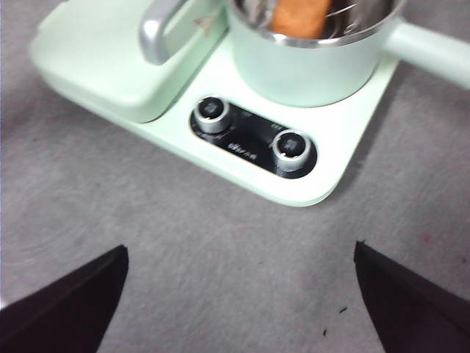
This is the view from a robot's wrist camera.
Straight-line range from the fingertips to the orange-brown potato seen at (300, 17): 24 centimetres.
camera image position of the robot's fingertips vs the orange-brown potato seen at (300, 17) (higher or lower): Lower.
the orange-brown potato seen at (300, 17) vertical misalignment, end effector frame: Up by 10 centimetres.
